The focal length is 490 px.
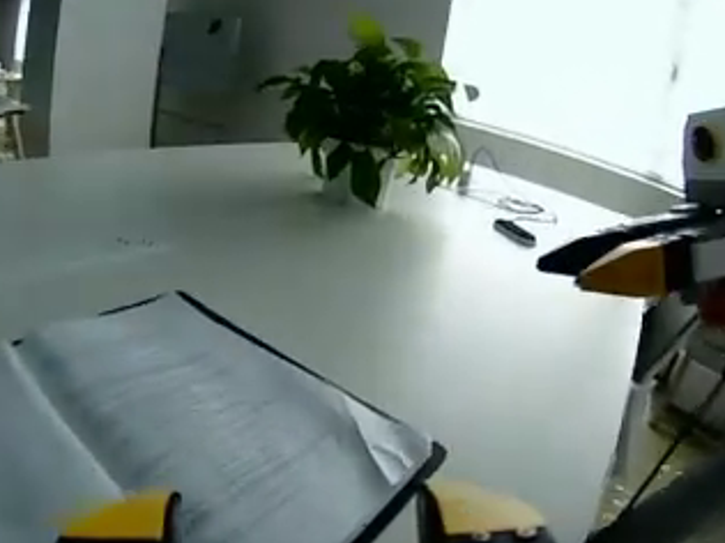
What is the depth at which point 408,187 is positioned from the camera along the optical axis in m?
1.232

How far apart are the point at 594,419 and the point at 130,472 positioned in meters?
0.401

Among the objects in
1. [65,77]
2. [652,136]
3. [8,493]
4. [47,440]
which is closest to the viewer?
[8,493]

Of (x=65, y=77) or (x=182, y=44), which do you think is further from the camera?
(x=182, y=44)

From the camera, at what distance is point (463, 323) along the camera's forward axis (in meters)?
0.561

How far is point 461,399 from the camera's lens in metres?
0.416

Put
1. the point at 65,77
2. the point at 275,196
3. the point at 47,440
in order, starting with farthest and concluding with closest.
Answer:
1. the point at 65,77
2. the point at 275,196
3. the point at 47,440

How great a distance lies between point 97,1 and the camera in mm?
2159

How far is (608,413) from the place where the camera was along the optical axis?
43.0 cm

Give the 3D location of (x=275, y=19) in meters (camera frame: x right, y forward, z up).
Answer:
(-0.552, 2.937, 1.713)

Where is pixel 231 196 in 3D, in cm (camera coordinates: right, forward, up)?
(-24.0, 86.2, 13.9)

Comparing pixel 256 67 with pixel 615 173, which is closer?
pixel 615 173

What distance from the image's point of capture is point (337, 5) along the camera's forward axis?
8.803ft

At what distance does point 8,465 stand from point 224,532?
14.2 centimetres

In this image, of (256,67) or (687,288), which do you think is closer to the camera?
(687,288)

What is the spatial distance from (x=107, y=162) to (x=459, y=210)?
2.657ft

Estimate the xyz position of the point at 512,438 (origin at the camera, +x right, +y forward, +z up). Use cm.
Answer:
(12.7, 37.5, -13.7)

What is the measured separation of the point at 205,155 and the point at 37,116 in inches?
78.65

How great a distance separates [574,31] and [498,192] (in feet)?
4.293

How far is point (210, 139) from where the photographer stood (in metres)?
3.462

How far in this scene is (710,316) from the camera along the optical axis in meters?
0.265

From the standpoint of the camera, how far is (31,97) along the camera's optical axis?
7.631ft

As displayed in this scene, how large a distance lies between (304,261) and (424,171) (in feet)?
1.430
